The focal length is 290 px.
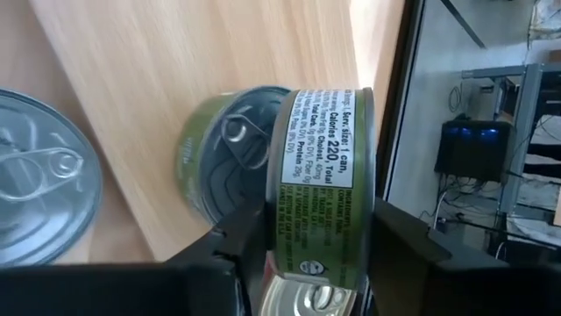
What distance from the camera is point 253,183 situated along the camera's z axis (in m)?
0.145

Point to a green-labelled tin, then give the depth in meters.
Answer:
(320,193), 0.089 meters

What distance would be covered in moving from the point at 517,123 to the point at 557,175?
532mm

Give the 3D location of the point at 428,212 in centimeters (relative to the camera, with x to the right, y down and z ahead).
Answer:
(130.3, 47.9, 244.3)

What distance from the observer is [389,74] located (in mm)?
348

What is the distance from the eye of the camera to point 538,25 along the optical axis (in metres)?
3.304

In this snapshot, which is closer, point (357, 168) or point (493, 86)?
point (357, 168)

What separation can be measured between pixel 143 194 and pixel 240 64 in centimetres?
9.4

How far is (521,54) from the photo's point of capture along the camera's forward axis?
138.19 inches

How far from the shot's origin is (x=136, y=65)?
0.140 metres

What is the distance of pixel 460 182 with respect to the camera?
96.00 inches

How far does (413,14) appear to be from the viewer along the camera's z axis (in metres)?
0.343

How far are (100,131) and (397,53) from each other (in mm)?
336

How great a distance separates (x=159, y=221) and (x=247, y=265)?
0.104m

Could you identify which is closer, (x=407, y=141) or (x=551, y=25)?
(x=407, y=141)

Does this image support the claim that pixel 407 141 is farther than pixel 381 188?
Yes

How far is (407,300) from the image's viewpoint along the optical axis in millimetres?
68

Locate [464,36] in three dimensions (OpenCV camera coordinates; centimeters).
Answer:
(166.6, -107.0, 251.1)
